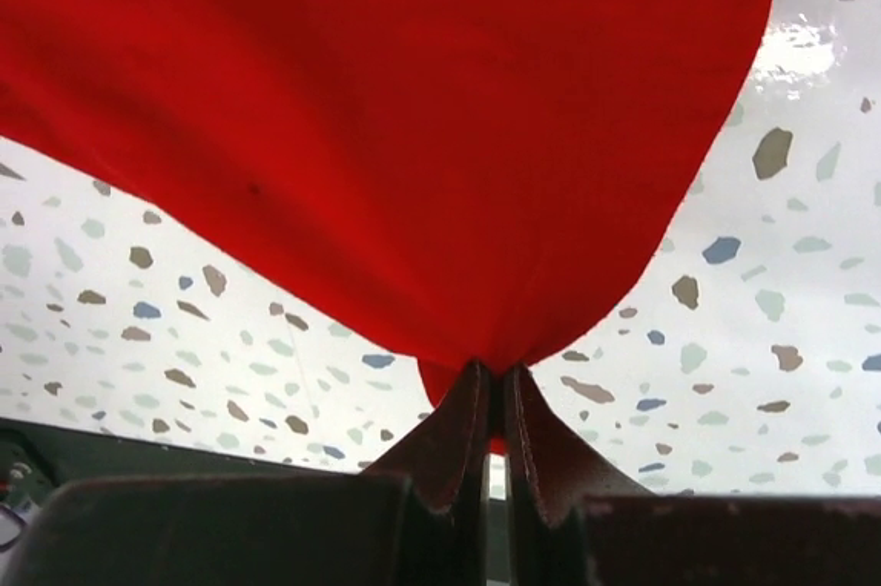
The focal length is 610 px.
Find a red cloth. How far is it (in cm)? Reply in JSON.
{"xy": [445, 126], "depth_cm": 21.9}
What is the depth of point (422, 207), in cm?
23.4
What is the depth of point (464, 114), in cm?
21.6
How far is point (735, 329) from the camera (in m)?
0.277
